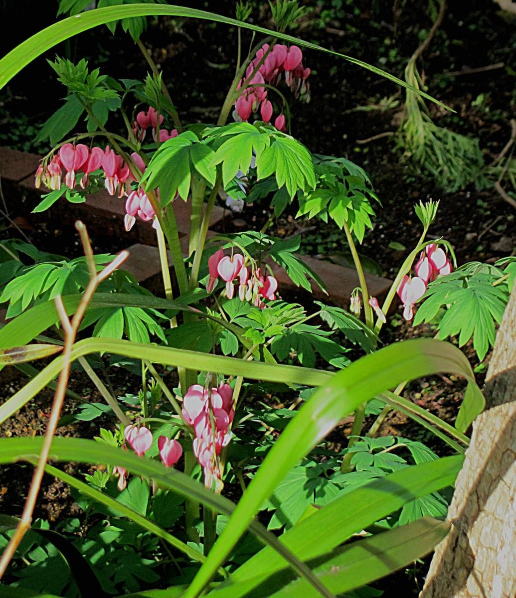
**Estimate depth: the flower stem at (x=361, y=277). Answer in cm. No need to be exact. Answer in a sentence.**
I'd estimate 103 centimeters.

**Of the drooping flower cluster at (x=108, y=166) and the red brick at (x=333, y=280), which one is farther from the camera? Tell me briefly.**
the red brick

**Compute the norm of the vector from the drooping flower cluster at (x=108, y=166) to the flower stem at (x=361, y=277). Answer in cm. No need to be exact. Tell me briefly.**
Looks like 28 centimeters.

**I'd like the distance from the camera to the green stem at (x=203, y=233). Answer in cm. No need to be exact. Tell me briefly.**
100 centimeters, roughly.

